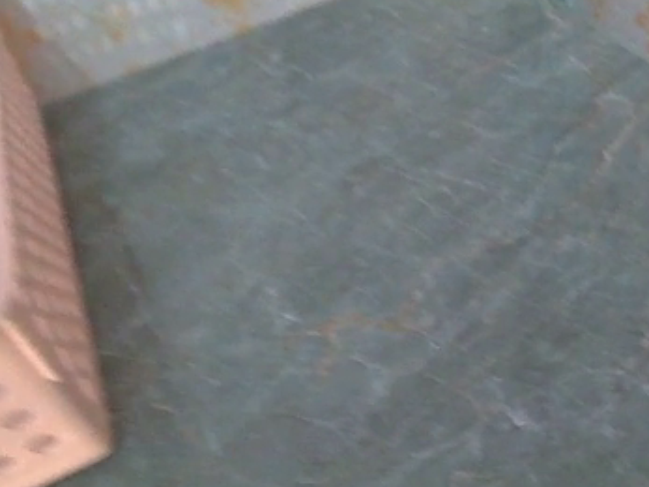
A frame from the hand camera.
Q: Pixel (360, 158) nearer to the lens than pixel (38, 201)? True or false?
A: False.
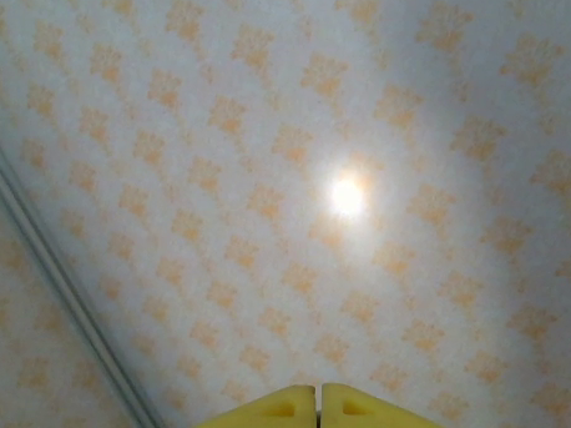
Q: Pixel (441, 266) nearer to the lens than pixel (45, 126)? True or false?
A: True.
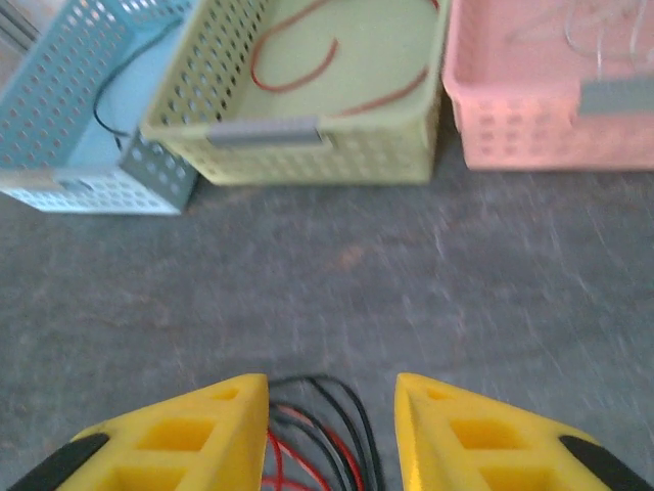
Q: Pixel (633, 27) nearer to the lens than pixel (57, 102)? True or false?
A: True.
